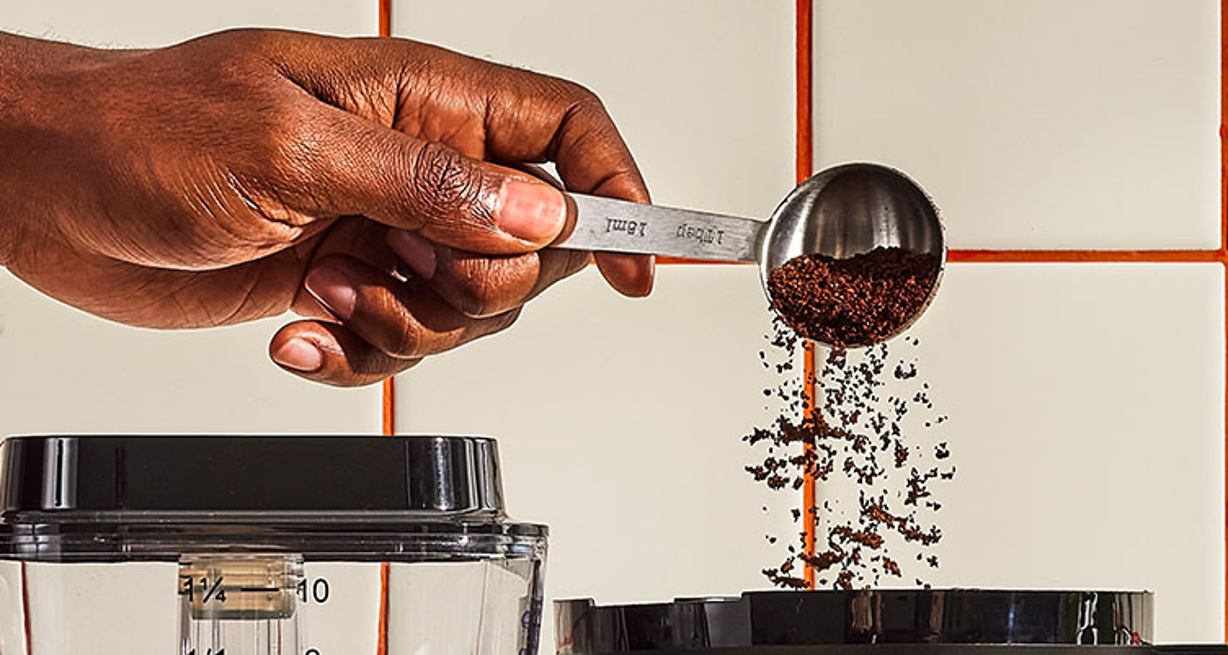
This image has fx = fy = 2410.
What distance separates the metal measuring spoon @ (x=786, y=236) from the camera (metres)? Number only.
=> 0.554
